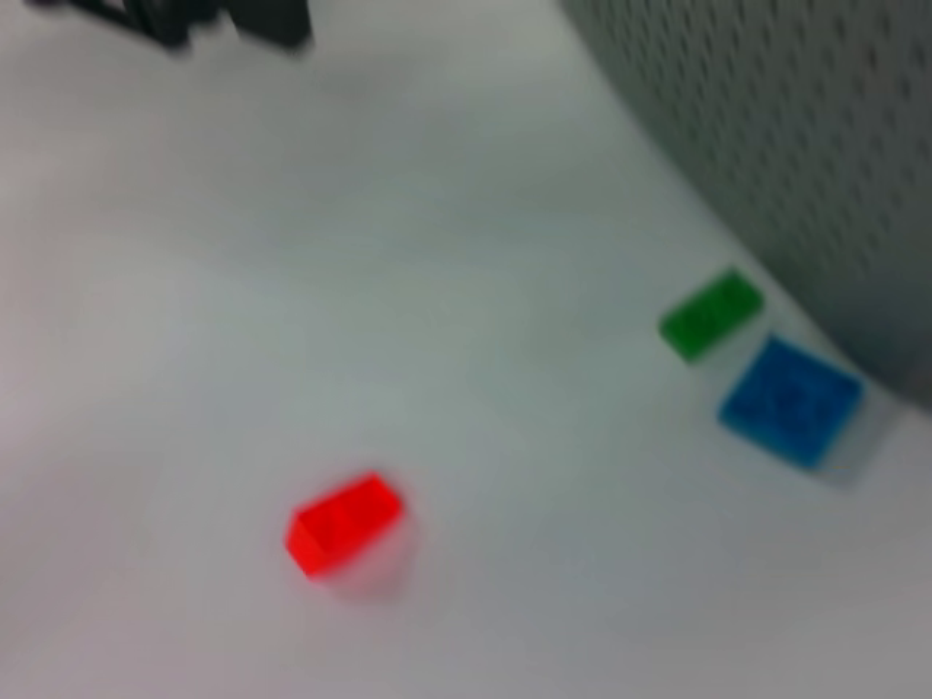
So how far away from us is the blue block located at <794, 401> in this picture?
Roughly 27.3 centimetres.
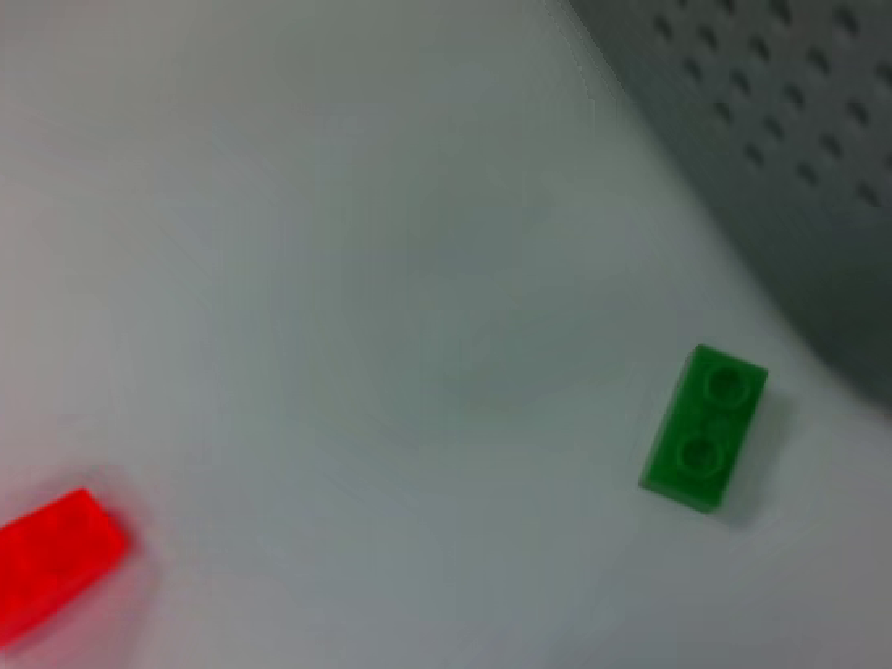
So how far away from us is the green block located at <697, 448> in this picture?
Roughly 20.5 centimetres.
